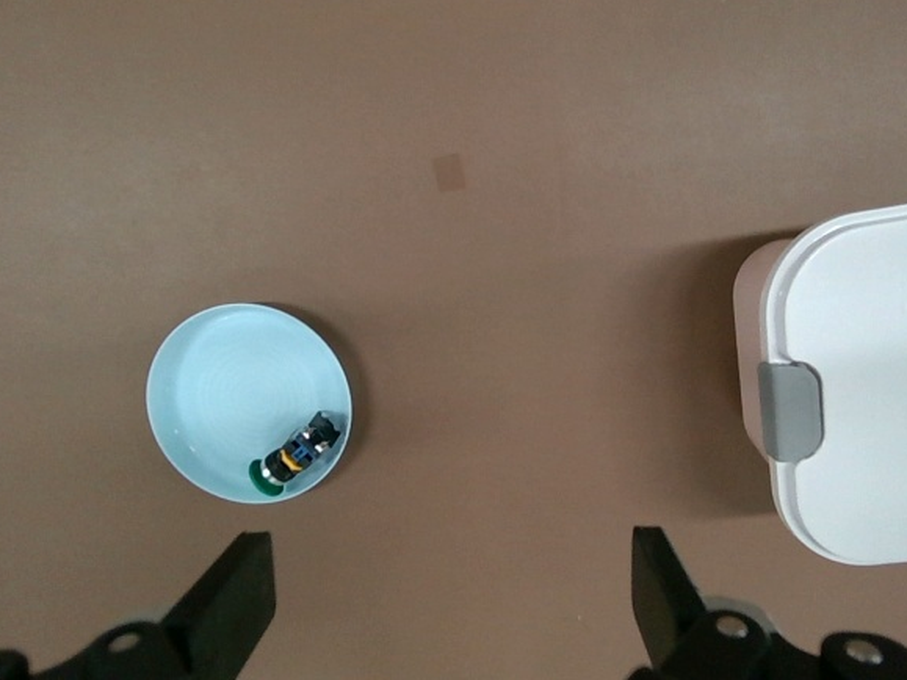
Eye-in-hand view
[request] How wide does the blue plate at <195, 381> measure?
[reply] 18.8cm
[request] which one closer to camera, the container at <884, 398> or the blue plate at <195, 381>?
[reply] the container
[request] The green-capped switch at <295, 453> — depth?
[reply] 52.3cm
